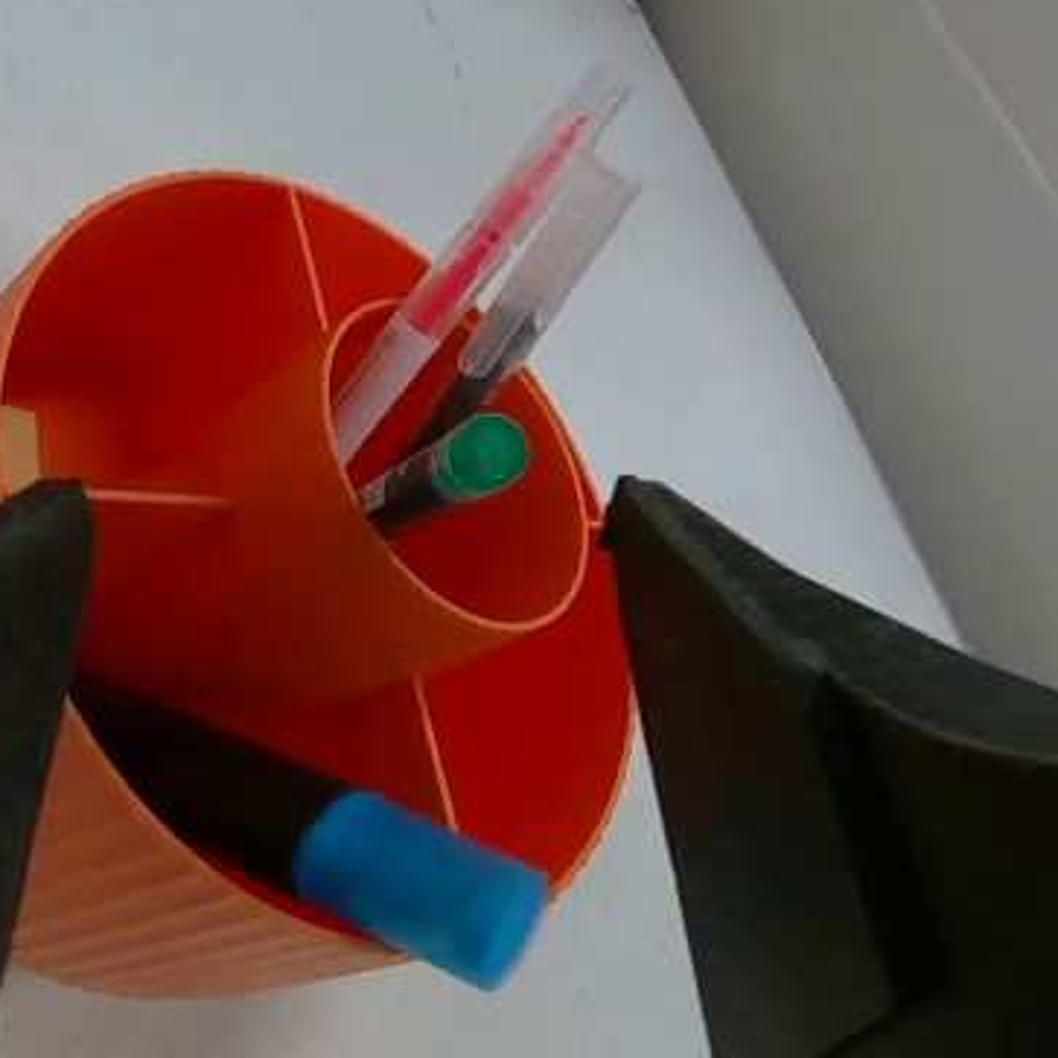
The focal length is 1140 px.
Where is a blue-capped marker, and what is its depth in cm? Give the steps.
Pixel: (426, 890)
Endpoints: (268, 883), (321, 773)
Apparent size = sqrt((321 - 268)^2 + (883 - 773)^2) = 122 px
Actual size ≈ 1.7 cm
Distance from the camera = focal length * actual size / apparent size = 1140 * 1.7 / 122 = 15.9 cm
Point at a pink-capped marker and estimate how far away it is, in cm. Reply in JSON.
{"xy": [523, 196], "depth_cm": 19.2}
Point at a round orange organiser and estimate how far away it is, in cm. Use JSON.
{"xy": [161, 359], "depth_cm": 26.1}
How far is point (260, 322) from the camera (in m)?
0.242
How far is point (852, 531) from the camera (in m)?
0.595
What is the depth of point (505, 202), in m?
0.192
